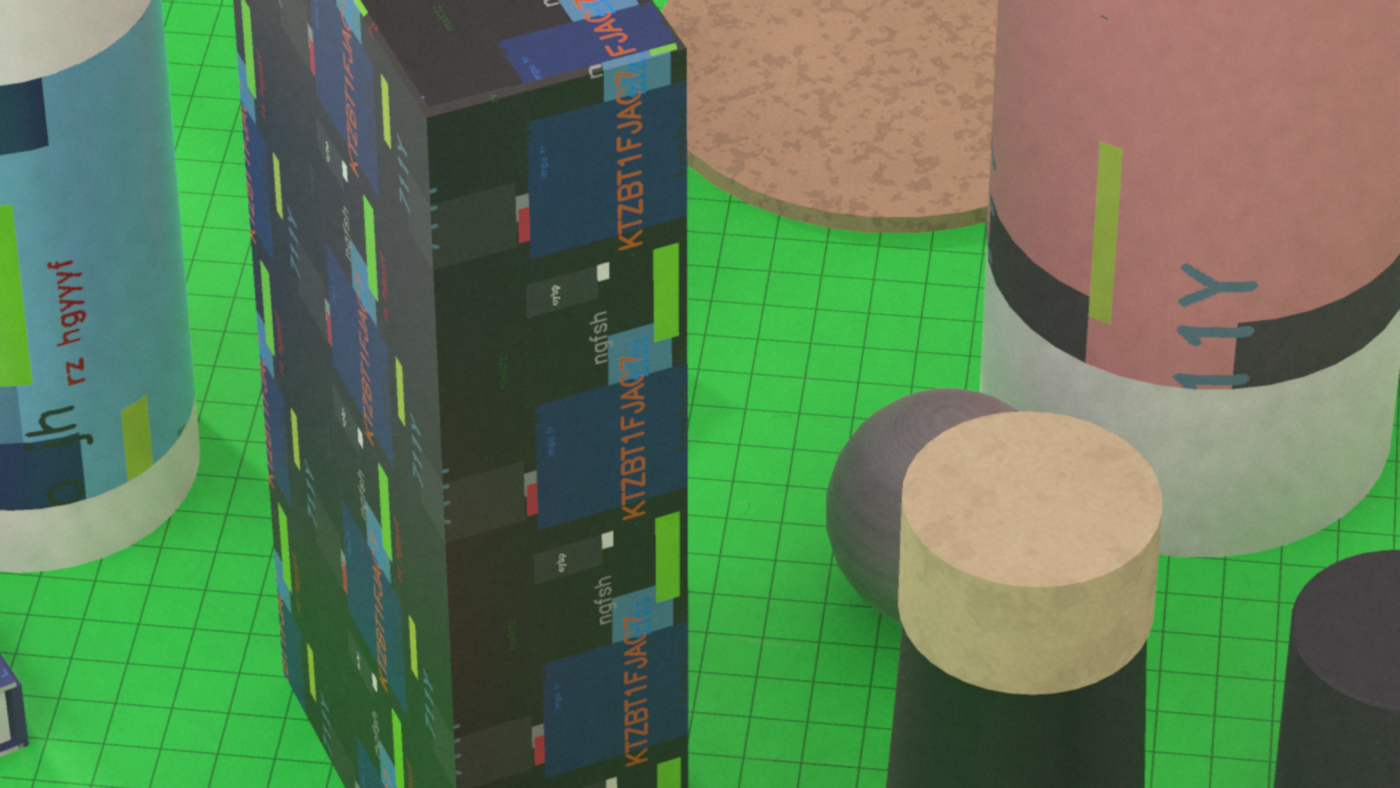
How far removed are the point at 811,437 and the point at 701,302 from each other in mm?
43

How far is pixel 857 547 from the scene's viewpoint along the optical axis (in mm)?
891

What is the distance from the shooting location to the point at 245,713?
2.942 ft

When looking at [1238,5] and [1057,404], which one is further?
[1057,404]

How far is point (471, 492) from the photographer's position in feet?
2.52

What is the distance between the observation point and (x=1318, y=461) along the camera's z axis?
0.92 metres

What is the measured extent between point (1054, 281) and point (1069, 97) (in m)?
0.04

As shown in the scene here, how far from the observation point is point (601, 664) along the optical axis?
0.81 meters

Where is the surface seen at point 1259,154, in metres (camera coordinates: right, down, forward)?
(0.094, -0.040, 0.865)

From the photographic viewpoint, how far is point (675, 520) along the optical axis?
2.597 feet

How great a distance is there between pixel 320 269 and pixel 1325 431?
0.676 feet

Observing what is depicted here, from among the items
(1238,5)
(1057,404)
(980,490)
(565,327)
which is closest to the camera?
(980,490)

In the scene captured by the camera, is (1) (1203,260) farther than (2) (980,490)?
Yes

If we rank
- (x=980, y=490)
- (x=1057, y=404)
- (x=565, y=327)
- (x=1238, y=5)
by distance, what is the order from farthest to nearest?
(x=1057, y=404) > (x=1238, y=5) > (x=565, y=327) > (x=980, y=490)

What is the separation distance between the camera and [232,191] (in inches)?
39.53

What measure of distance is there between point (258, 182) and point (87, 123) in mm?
54

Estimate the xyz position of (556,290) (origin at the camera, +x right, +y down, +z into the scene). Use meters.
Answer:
(-0.021, -0.015, 0.751)

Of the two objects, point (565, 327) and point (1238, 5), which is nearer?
point (565, 327)

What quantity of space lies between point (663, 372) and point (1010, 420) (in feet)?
0.56

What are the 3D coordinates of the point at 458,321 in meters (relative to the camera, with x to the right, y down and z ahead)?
(-0.035, -0.010, 0.747)

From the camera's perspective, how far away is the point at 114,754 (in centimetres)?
88.9

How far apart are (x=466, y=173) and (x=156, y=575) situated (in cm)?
21.3

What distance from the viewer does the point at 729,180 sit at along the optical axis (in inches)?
39.42
